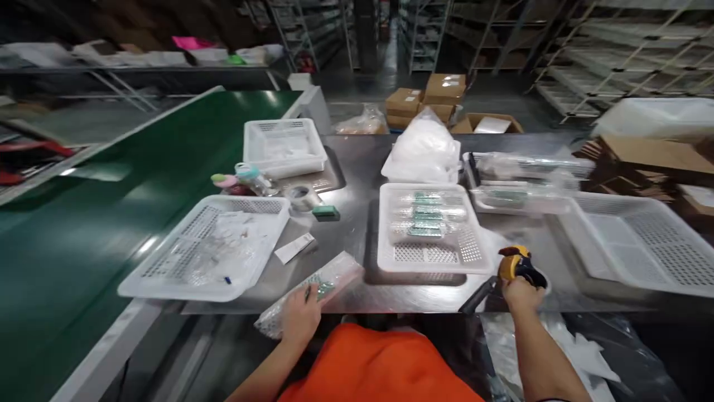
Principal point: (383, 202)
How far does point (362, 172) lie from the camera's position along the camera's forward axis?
0.930 metres

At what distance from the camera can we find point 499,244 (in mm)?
643

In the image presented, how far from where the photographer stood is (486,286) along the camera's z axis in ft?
1.765

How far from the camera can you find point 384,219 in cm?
57.4

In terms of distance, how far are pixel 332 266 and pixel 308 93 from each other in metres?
1.754

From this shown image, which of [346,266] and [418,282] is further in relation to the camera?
[418,282]

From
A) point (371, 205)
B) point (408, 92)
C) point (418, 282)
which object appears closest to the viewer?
point (418, 282)

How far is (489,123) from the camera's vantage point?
5.368 feet

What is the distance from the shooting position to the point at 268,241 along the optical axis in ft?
1.902

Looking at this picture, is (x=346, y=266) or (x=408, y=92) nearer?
(x=346, y=266)

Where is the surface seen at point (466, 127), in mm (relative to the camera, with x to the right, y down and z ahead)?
(811, -973, 1726)

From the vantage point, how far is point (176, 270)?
53.9 cm

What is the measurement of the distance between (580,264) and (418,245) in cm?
56.7

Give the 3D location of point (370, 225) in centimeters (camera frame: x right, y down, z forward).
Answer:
(-4.9, 11.8, 69.9)

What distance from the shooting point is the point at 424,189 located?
66.3 cm

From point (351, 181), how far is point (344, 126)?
1.131m

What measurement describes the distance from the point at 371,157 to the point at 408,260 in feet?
2.715

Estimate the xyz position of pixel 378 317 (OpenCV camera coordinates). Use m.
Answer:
(-0.033, 0.958, 1.117)

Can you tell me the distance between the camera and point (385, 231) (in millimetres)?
547

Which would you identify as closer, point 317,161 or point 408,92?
point 317,161

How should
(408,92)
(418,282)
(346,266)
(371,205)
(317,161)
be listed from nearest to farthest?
(346,266), (418,282), (371,205), (317,161), (408,92)

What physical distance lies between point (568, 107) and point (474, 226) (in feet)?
10.523

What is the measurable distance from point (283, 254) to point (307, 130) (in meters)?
0.860
